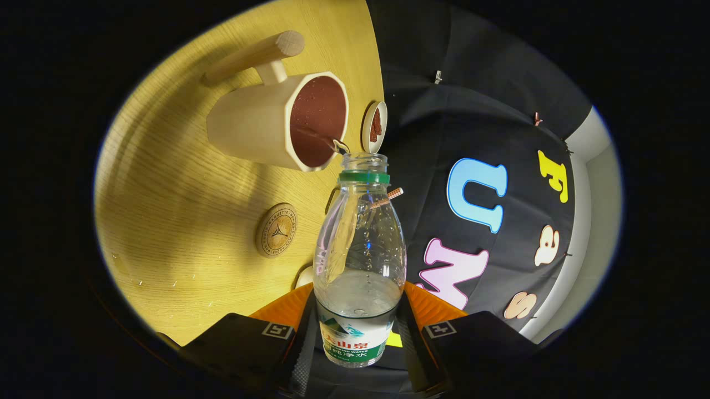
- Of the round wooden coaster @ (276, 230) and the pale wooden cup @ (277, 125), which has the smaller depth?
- The pale wooden cup, by the look of it.
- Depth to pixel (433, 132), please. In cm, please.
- It's 73.0 centimetres away.
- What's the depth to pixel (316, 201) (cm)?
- Close to 34.5 centimetres.
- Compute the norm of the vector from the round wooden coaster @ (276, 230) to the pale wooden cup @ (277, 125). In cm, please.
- About 20.0 centimetres, straight-line.
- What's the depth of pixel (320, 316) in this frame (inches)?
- 3.9 inches.
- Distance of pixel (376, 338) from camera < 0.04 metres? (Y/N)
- N.
